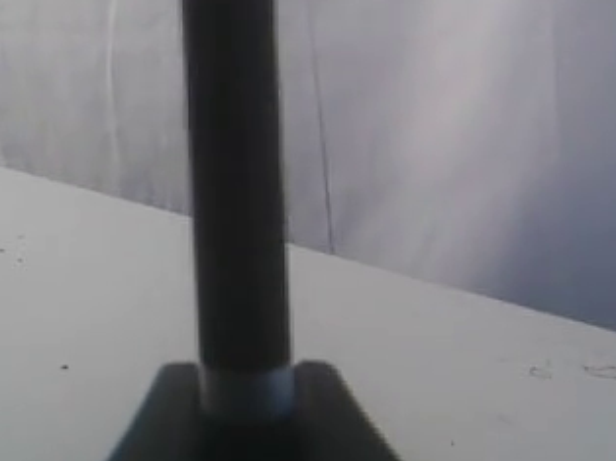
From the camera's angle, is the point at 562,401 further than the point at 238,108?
Yes

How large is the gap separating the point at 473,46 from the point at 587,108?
0.067 metres

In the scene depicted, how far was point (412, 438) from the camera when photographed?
428mm

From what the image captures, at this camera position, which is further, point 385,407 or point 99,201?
point 99,201

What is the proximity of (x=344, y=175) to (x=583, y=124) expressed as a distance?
0.172 metres

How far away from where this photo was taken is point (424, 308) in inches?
19.69

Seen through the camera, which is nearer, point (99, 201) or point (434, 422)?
point (434, 422)

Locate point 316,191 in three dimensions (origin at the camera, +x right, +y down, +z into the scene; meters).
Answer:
(0.006, -0.026, 0.651)

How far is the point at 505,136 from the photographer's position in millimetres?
534

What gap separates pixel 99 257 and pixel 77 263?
0.045 ft

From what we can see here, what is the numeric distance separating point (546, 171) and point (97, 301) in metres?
0.258

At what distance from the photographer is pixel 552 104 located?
506 mm

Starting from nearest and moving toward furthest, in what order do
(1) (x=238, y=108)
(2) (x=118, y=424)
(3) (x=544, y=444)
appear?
(1) (x=238, y=108), (3) (x=544, y=444), (2) (x=118, y=424)

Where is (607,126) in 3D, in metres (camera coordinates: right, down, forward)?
(0.148, -0.052, 0.494)

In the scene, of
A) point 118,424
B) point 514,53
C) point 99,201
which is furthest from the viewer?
point 99,201

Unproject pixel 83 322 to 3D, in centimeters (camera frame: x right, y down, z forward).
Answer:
(-12.4, 5.1, 52.9)

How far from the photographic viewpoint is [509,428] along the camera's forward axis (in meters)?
0.426

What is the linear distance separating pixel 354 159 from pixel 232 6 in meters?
0.528

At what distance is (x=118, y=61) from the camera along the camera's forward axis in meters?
0.709

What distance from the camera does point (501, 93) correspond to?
52.2cm

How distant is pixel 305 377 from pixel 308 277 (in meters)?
0.424

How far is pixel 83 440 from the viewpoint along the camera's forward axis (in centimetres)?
45.2

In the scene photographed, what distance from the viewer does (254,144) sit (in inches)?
3.62
